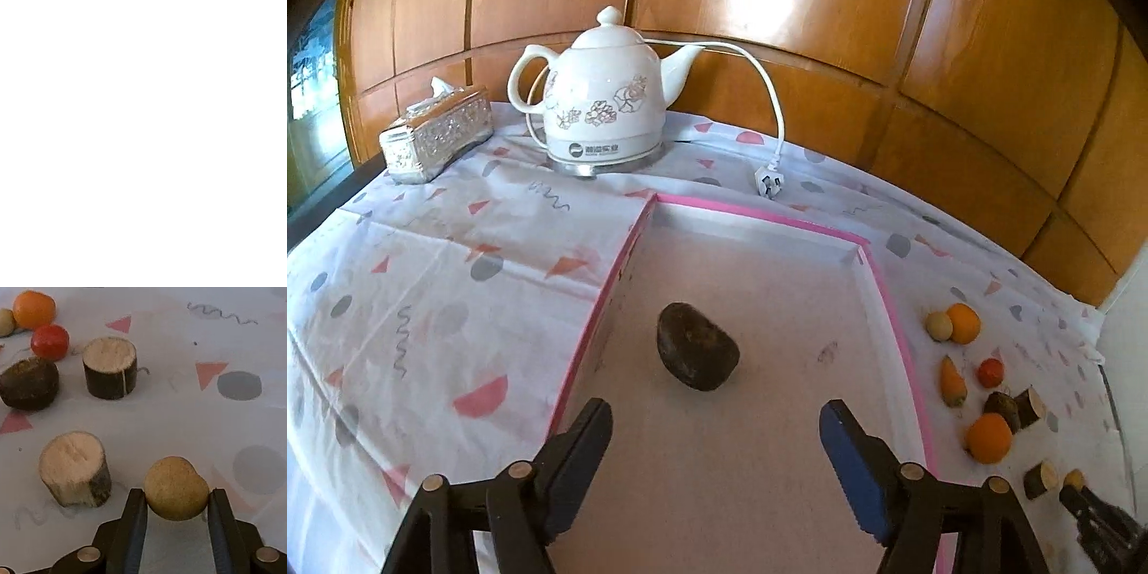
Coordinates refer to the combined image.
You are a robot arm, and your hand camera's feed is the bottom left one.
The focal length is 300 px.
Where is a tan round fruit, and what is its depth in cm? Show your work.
Location: (176, 488)
Edge pixels: (152, 464), (196, 516)
Apparent size = sqrt((196 - 152)**2 + (516 - 464)**2) = 68 px
Actual size ~ 2.7 cm
Depth = focal length * actual size / apparent size = 300 * 2.7 / 68 = 11.9 cm
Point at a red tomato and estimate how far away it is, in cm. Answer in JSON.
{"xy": [50, 341], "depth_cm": 20.1}
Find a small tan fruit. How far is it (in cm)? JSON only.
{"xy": [4, 320], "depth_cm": 22.5}
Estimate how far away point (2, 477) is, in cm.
14.4
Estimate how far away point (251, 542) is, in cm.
8.4
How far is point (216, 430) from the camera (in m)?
0.172
